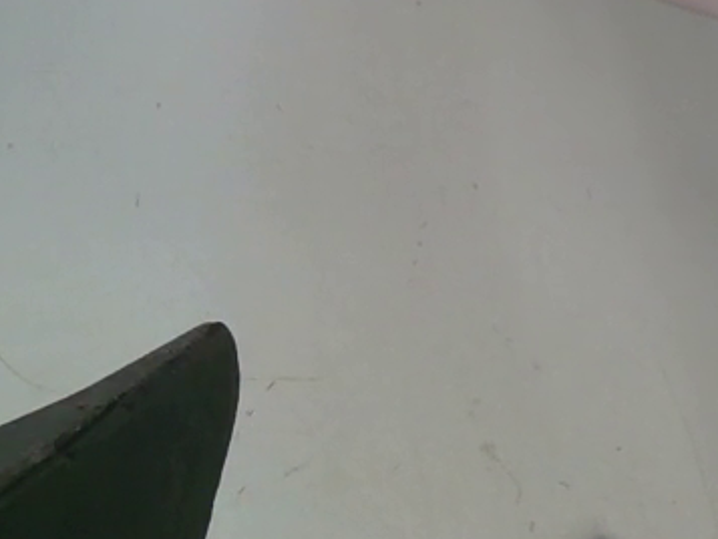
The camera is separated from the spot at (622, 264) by 64 centimeters.
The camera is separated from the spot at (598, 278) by 62 centimeters.
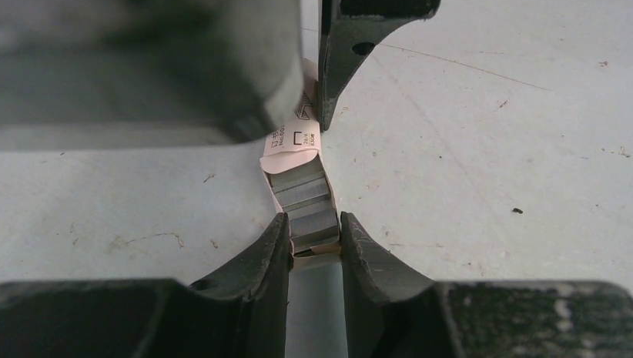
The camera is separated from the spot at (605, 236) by 14 centimeters.
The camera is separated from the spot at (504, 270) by 14 centimeters.
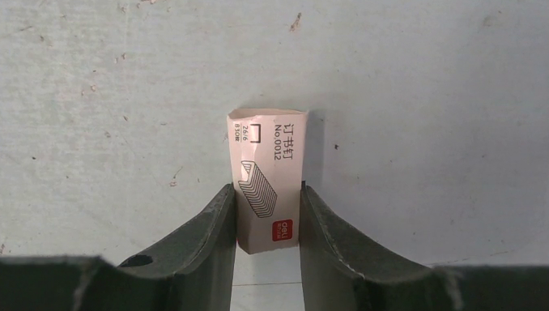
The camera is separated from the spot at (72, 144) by 14 centimeters.
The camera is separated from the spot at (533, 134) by 15 centimeters.
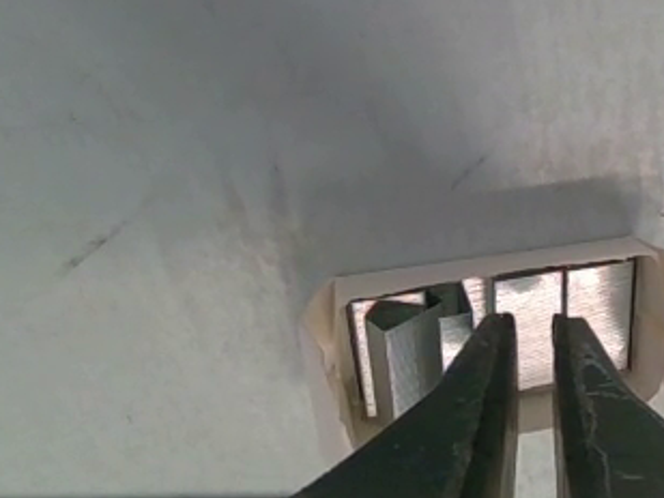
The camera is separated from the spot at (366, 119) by 14 centimeters.
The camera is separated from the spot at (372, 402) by 17 centimeters.
